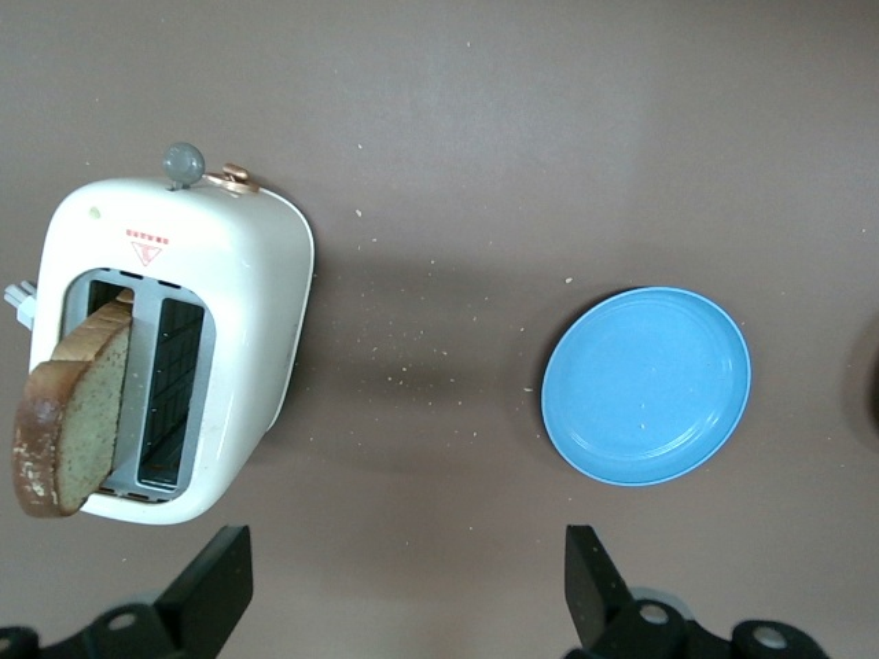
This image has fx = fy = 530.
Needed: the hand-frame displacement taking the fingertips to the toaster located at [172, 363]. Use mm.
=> left: 175, then up: 26, then forward: 199
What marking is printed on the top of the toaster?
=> A red triangle and red characters
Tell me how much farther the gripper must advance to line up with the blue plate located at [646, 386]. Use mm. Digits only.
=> 348
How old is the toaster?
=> The photo can't tell us how old it is.
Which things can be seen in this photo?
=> A white toaster, a slice of bread, a blue plate, some crumbs and two black gripper fingers are in view.
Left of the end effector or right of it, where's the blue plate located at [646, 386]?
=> right
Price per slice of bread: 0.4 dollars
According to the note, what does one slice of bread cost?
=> 0.4 dollars
